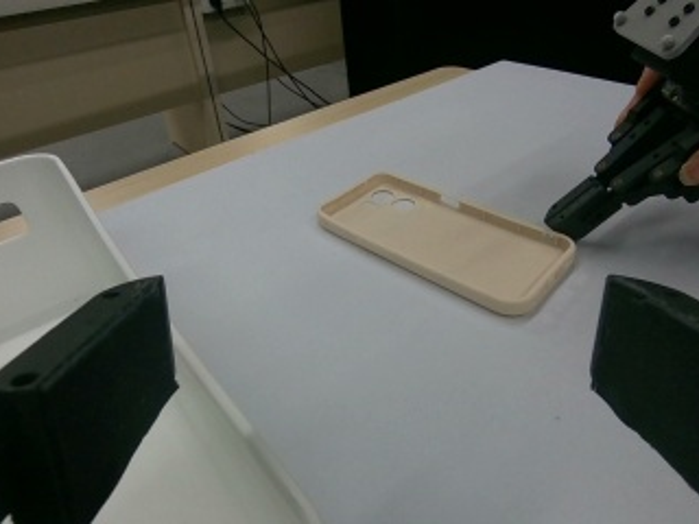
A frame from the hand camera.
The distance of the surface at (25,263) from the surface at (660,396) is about 31 centimeters.
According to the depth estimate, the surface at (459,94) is 56 centimeters from the camera.
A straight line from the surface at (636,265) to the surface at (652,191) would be 5 centimeters long.
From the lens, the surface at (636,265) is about 30 centimeters away.
